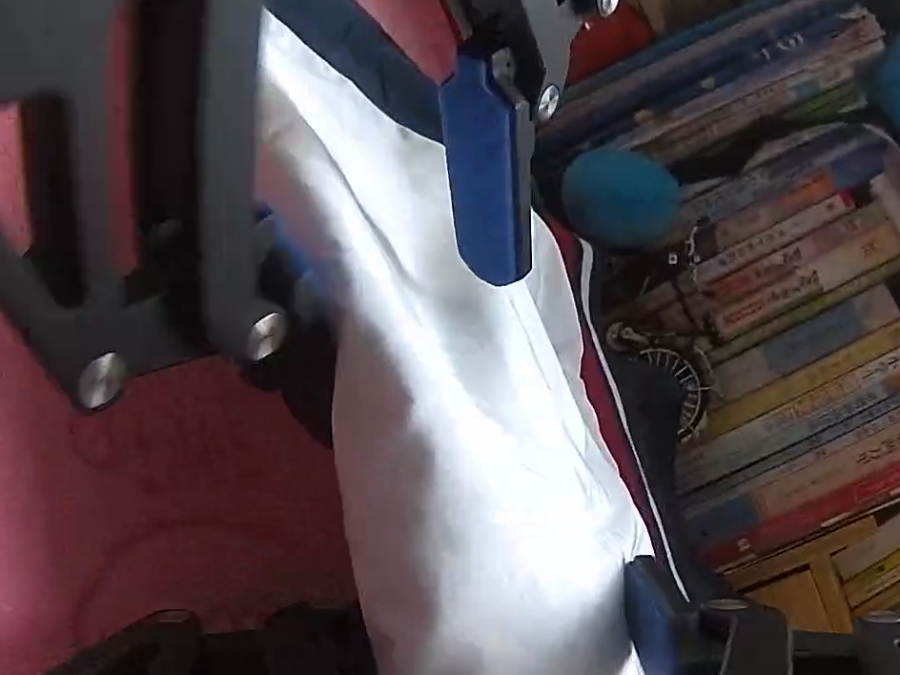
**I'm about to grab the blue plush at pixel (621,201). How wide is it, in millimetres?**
approximately 77 millimetres

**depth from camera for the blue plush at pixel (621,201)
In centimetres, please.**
approximately 44.1 centimetres

